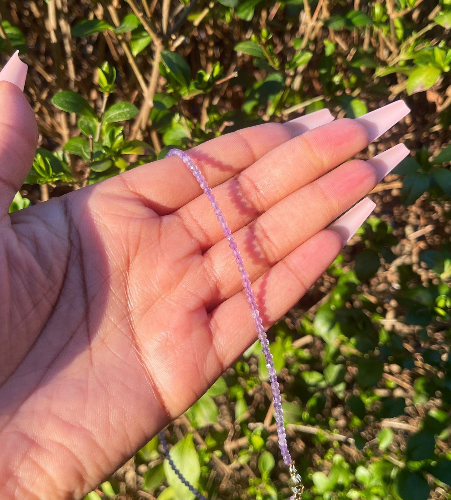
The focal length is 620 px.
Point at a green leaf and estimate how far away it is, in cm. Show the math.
Position in the image: (73, 103)
Edges: (53, 95), (96, 115)
Apparent size = sqrt((96 - 53)**2 + (115 - 95)**2) = 47 px
True size ~ 2.2 cm
Distance = focal length * true size / apparent size = 620 * 2.2 / 47 = 29.0 cm
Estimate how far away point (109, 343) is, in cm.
26.2
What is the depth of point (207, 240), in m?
0.293
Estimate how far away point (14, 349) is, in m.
0.247
